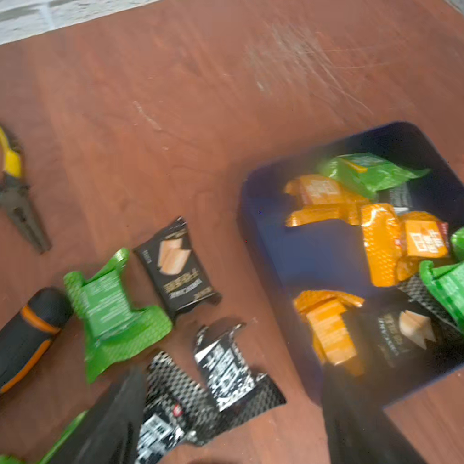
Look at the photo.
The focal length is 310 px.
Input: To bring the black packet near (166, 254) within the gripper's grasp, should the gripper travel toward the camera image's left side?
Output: yes
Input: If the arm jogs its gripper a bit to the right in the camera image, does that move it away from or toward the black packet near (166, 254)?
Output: away from
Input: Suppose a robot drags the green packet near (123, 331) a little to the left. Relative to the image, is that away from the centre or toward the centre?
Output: away from the centre
